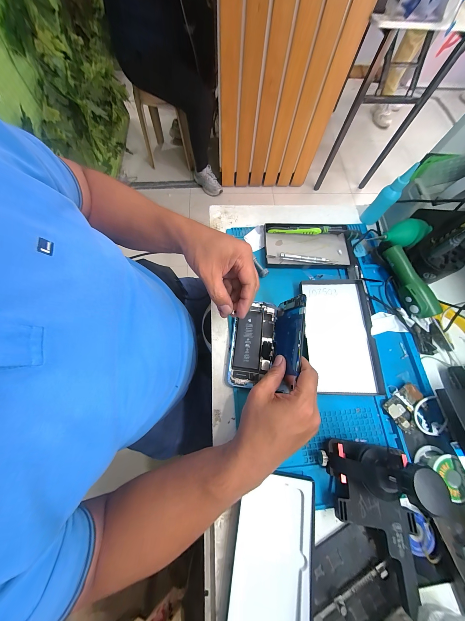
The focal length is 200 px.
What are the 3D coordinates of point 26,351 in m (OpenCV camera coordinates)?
(-0.153, 0.031, 0.147)

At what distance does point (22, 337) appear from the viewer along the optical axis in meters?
0.15

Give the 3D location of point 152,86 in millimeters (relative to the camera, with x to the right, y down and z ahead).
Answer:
(-459, -1281, 1139)

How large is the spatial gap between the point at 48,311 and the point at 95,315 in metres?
0.04

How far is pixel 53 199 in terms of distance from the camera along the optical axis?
187 mm

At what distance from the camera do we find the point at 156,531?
229 millimetres

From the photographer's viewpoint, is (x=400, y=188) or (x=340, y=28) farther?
(x=340, y=28)

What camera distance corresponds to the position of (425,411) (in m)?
0.31

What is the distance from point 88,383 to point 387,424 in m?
0.41

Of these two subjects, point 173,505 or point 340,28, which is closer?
point 173,505

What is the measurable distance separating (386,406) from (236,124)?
155.6 centimetres

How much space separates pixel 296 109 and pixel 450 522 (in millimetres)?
1638

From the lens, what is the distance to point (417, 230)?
1.193 feet

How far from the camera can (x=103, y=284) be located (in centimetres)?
21.8

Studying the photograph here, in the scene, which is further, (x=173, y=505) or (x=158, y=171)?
(x=158, y=171)

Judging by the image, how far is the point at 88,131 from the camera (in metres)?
1.06

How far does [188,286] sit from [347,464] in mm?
515

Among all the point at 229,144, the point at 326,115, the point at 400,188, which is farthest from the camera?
the point at 229,144

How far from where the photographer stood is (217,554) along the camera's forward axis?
0.26 meters

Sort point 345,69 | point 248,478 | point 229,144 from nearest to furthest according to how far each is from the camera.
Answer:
point 248,478, point 345,69, point 229,144

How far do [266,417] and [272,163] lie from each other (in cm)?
165.8

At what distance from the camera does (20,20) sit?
0.80m

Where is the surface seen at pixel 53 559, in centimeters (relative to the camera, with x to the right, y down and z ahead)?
(-16.5, 23.0, 18.3)
